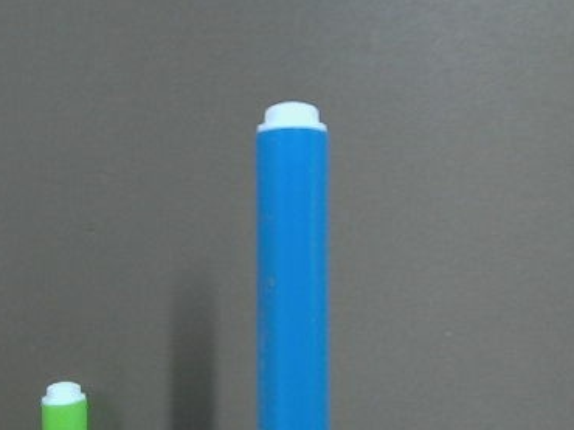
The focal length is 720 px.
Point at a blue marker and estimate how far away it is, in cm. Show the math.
Location: (290, 142)
Opposite edges: (258, 336), (326, 336)
Size in pixels = 326 - 258 = 68 px
Real size ≈ 1.5 cm
Depth = focal length * real size / size in pixels = 720 * 1.5 / 68 = 15.9 cm
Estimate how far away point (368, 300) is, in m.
0.26
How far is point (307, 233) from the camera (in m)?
0.16
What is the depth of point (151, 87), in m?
0.27
